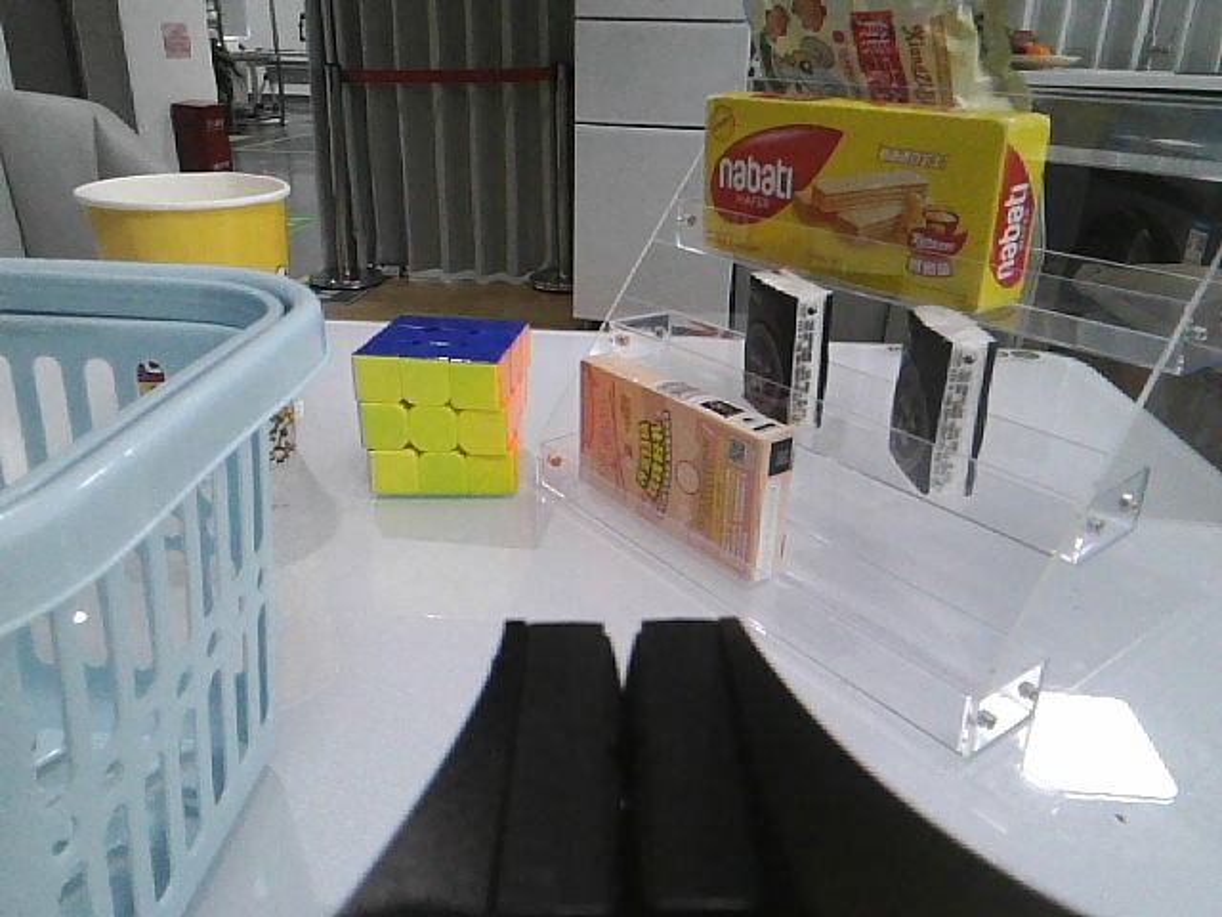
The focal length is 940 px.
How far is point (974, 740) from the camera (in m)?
0.38
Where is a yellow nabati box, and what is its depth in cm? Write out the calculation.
Location: (909, 201)
Edges: (866, 285), (879, 104)
Size in the image = √((879 - 866)² + (285 - 104)²) = 181 px
Real size ≈ 9.0 cm
Depth = focal length · real size / size in the image = 940 · 9.0 / 181 = 46.7 cm
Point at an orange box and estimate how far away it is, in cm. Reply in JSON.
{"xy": [680, 453], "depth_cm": 51.2}
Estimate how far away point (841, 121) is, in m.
0.49
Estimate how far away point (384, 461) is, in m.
0.58
